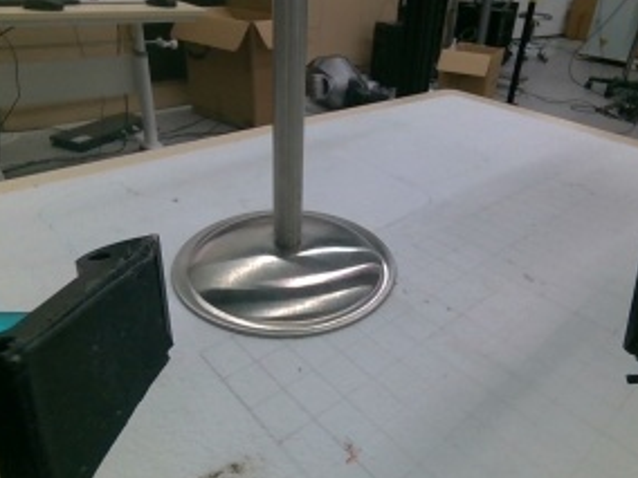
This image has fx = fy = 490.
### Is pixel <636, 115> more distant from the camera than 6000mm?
No.

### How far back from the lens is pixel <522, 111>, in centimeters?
71.1cm.

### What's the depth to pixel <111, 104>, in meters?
2.399m.

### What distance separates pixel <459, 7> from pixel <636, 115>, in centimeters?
143.3cm.

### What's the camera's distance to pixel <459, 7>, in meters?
3.436m.

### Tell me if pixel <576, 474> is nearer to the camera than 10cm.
No.

